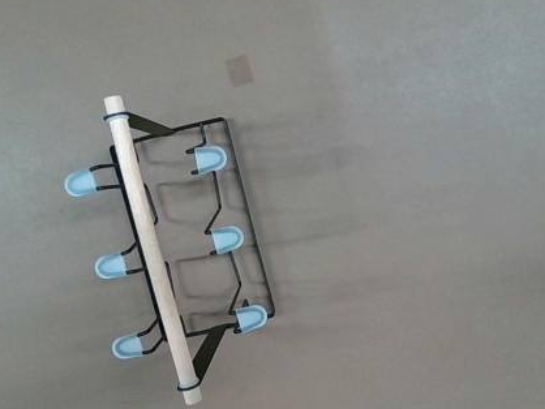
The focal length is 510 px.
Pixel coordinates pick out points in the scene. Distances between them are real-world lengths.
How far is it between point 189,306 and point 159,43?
289mm

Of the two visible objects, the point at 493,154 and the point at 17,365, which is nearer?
the point at 493,154

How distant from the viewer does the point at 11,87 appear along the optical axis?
56.2 centimetres

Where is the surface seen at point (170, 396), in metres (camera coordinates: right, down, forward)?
(-0.119, 0.225, 0.577)

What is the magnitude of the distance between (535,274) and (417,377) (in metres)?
0.175

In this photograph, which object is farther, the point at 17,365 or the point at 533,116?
the point at 17,365

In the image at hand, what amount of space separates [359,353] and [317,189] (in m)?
0.193

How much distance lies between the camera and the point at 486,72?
0.541 m

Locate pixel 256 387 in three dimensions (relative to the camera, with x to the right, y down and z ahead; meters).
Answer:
(-0.019, 0.213, 0.573)

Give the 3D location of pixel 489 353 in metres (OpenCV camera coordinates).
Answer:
(0.248, 0.170, 0.560)

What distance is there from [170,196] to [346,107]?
0.215 metres

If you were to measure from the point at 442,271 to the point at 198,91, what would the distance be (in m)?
0.333

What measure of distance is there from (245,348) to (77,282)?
206 millimetres

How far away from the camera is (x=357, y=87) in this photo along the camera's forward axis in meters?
0.548

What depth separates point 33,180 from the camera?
568mm

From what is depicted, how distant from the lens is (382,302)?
561 millimetres

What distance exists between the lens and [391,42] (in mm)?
543

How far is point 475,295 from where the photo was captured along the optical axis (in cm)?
55.6

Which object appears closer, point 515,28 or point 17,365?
point 515,28

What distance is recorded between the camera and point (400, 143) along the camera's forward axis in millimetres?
549

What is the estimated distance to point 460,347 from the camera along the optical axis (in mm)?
560
